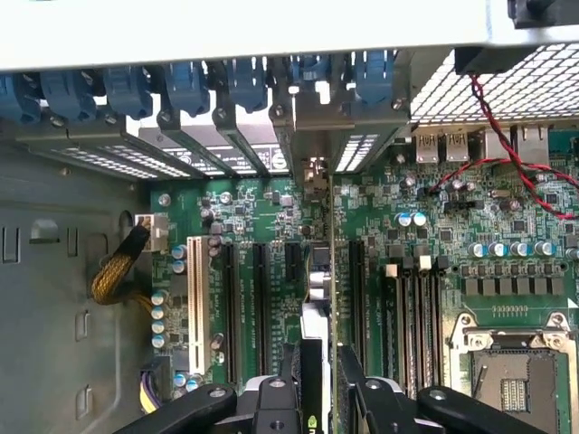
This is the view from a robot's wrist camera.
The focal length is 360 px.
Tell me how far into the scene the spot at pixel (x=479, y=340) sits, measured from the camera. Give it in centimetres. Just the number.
22.0
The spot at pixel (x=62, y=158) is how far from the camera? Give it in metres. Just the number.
0.156
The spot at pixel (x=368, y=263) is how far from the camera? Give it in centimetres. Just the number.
23.0
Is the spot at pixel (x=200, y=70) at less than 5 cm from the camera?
No.
